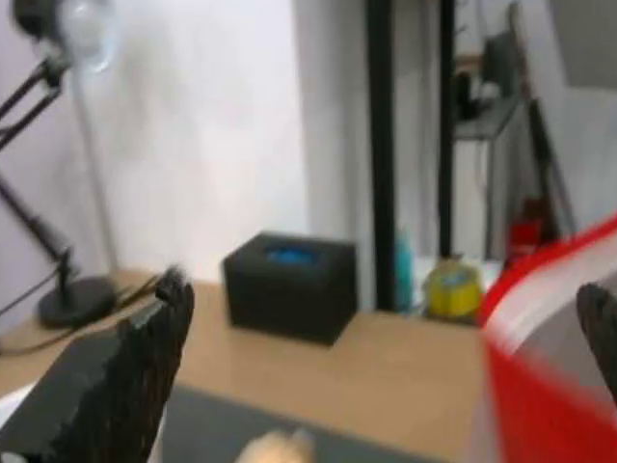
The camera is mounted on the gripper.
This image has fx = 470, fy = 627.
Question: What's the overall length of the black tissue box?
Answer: Approximately 22.2 cm.

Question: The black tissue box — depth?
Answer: Approximately 73.8 cm.

